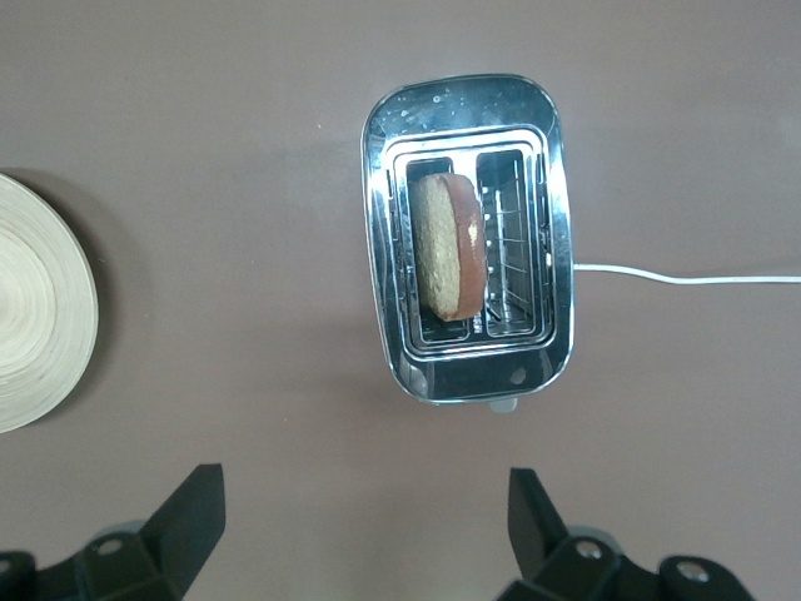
Prompt: Horizontally in the image, is the plate at pixel x=48, y=294 on the left or the right of the bread?
Response: Left

Prompt: Is the width of the toaster smaller than 75 millimeters?
Response: No

Prompt: From the camera's view, to reach the toaster, which way must the plate at pixel x=48, y=294 travel horizontally?
Response: Right

